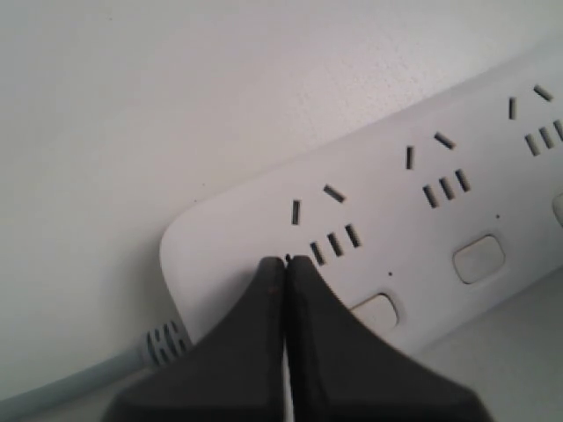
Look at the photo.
[request] As seen by the hand camera, should the hand move up or down to line up on the power strip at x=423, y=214? Answer in a sentence.
[reply] In the camera picture, the vertical way to aim at the power strip is up.
[request] How far left or right of the fingertips is the power strip? Answer in a sentence.
[reply] The lateral shift required before the jaws line up with the power strip is 0.045 metres to the right.
[request] For this image, determine the depth of the power strip. Tell me briefly.
[reply] The depth at the power strip is 0.141 metres.
